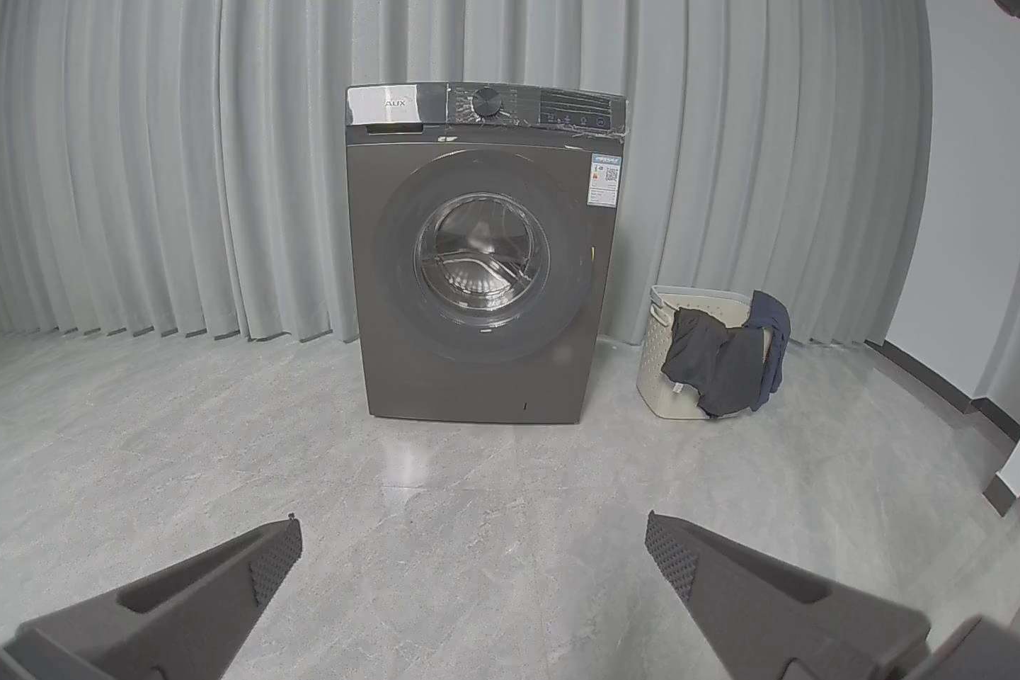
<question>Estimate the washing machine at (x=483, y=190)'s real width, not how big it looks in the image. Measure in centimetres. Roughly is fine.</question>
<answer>Somewhere near 59 cm.</answer>
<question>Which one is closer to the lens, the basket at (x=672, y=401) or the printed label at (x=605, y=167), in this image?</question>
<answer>Should be the printed label.</answer>
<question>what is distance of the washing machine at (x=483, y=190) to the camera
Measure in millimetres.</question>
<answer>The washing machine at (x=483, y=190) sits about 748 mm away.</answer>
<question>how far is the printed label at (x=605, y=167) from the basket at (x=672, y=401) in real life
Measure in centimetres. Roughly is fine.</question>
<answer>About 70 cm.</answer>
